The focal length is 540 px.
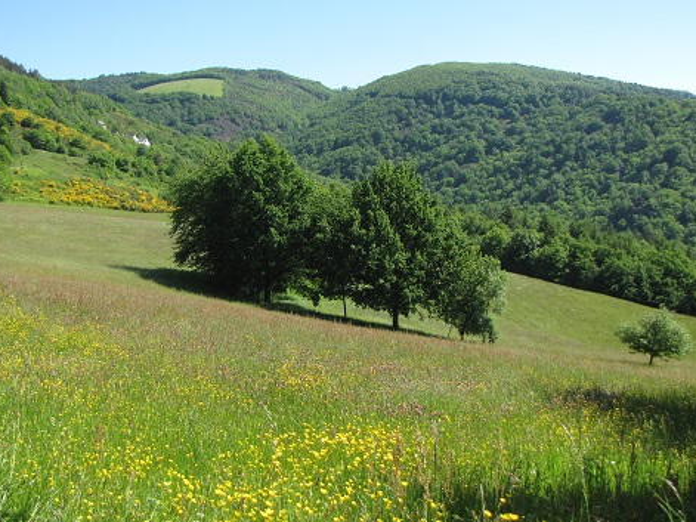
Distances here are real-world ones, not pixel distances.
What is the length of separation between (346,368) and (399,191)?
2682 cm

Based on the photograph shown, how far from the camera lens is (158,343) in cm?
1201

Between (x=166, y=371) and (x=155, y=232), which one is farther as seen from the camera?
(x=155, y=232)

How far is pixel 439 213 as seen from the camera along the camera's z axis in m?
38.1

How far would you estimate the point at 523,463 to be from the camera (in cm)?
568

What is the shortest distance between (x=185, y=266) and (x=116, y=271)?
458 inches

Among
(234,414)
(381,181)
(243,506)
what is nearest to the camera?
(243,506)

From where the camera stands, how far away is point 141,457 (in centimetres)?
581

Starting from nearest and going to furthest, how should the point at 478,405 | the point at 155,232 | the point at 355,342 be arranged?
the point at 478,405 < the point at 355,342 < the point at 155,232

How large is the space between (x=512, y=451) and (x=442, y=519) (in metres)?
1.93

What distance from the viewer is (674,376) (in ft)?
64.2

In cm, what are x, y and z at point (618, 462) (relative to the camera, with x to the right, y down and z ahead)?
(286, 213, 589)

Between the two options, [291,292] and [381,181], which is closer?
[381,181]

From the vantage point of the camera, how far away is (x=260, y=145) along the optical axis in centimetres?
4198

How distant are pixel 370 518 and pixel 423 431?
3062mm

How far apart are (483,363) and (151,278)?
29.5 m

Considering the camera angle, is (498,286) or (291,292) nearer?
(498,286)

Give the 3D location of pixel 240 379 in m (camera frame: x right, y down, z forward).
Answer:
(-1.95, 2.13, 9.61)

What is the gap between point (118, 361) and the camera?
9832mm

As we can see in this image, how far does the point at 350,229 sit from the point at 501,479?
30.8 m

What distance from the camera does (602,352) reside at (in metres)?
54.8

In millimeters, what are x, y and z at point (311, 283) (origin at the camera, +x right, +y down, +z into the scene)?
(-2869, 1699, 41309)

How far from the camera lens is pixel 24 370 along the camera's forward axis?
323 inches
